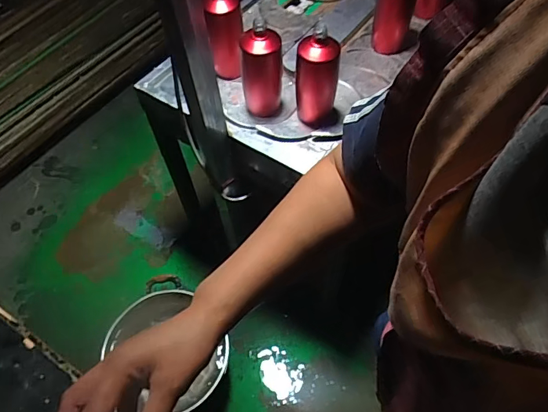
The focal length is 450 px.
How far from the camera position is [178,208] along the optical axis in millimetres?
1625

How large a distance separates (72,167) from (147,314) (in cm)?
84.8

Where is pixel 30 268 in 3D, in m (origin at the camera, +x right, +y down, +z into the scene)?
(-0.837, 0.216, 1.536)

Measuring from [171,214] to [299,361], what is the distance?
0.691 m

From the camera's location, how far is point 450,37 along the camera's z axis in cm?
25.6

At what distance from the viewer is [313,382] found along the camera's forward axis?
1277 mm

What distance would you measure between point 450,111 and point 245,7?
1015mm

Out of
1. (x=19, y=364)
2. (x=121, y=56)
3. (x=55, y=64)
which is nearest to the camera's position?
(x=19, y=364)

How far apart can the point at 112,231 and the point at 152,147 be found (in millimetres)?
499

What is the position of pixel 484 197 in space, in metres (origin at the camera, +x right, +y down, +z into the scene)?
(0.109, -0.004, 0.230)

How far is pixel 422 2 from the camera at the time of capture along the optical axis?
102.2cm

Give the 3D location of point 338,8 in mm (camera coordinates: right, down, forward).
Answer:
(161, -498, 1125)

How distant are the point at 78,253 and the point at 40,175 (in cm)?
42.1

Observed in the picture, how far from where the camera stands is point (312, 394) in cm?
126.6

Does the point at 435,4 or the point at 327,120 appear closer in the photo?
the point at 327,120

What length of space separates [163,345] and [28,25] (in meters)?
1.585

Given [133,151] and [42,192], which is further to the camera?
[133,151]

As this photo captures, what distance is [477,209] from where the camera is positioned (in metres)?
0.235

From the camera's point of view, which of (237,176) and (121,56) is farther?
(121,56)

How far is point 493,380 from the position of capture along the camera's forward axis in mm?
242

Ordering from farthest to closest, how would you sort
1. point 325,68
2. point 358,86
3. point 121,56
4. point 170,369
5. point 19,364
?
point 121,56, point 358,86, point 325,68, point 19,364, point 170,369

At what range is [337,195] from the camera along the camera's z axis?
433 mm

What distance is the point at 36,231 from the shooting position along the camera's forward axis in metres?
1.617
